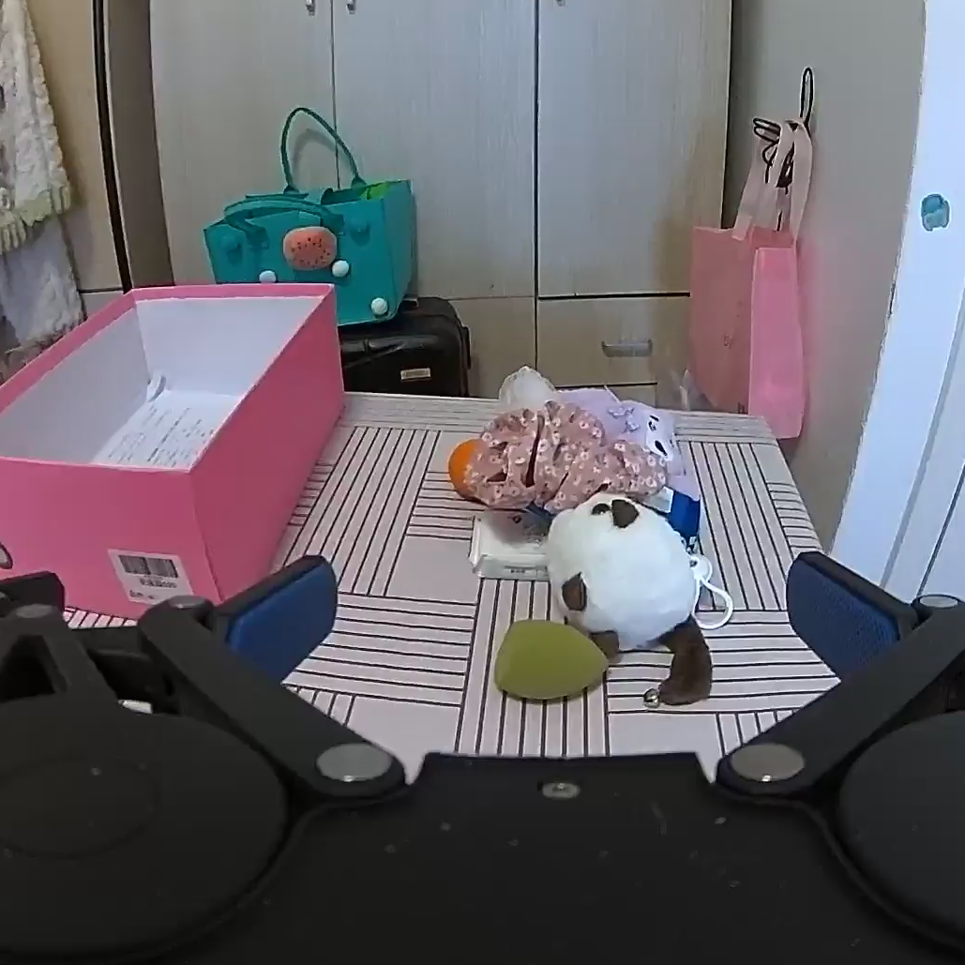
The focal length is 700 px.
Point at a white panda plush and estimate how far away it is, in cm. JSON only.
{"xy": [626, 578], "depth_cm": 33.3}
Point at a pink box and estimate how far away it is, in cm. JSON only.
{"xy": [85, 434], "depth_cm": 47.9}
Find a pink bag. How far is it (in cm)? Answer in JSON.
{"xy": [746, 303], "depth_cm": 90.0}
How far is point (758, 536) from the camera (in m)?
0.46
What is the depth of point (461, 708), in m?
0.32
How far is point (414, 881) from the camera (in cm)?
4.2
